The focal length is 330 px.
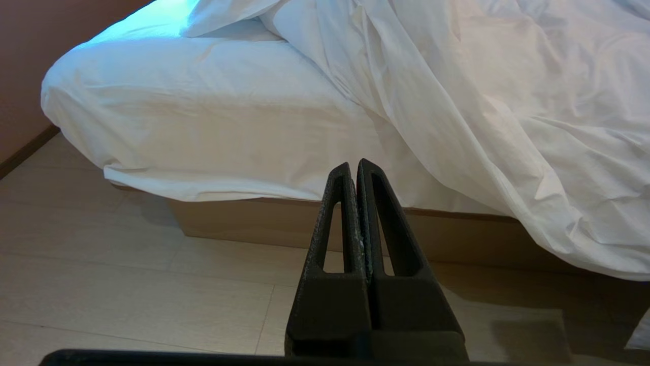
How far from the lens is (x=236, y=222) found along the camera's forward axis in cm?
97.0

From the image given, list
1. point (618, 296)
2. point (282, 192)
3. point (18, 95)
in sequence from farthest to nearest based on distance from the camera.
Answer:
1. point (18, 95)
2. point (618, 296)
3. point (282, 192)

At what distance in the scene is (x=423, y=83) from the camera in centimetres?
45.0

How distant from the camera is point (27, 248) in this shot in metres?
1.060

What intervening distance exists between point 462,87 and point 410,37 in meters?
0.102

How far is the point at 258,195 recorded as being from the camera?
742 mm

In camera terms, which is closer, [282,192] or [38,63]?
[282,192]

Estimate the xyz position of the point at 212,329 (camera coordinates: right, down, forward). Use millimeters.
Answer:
(-301, 375, 854)

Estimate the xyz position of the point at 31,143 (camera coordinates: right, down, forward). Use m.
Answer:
(-1.268, -0.177, 1.389)

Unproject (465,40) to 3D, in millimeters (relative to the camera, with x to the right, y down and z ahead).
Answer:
(244, -256, 580)

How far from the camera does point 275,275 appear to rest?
956 mm

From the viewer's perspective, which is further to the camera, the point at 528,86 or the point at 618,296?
the point at 618,296

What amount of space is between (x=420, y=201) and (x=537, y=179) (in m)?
0.255

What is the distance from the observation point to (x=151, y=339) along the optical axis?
33.16 inches

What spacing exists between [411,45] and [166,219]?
982 millimetres

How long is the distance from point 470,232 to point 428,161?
15.98 inches

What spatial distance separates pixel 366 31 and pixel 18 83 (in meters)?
1.584

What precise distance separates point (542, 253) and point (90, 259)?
4.315 ft

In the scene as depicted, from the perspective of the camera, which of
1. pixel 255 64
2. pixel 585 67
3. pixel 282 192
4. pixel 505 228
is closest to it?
pixel 585 67

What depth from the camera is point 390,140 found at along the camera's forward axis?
0.615 metres

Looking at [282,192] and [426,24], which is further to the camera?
[282,192]

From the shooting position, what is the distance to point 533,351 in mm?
787

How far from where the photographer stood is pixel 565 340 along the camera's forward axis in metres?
0.798
